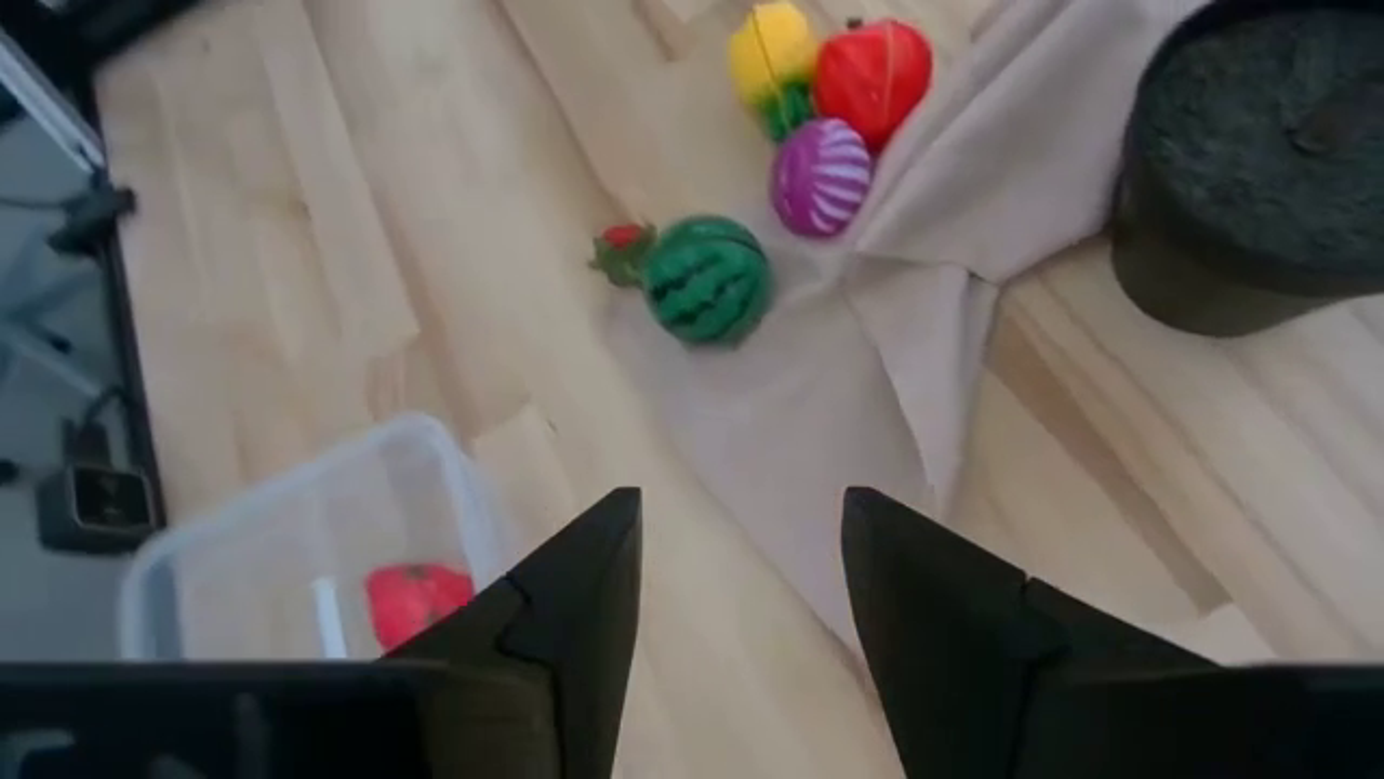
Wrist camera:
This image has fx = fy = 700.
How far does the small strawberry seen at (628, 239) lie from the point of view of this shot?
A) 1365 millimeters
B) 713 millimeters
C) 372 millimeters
C
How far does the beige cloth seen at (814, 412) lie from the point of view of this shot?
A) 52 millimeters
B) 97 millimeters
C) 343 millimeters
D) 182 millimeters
C
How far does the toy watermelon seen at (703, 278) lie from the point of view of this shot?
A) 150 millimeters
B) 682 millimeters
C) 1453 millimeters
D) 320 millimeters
D
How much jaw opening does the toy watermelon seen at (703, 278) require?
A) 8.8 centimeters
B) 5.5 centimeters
B
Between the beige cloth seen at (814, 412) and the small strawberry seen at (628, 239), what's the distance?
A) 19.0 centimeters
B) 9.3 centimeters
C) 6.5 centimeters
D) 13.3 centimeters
D
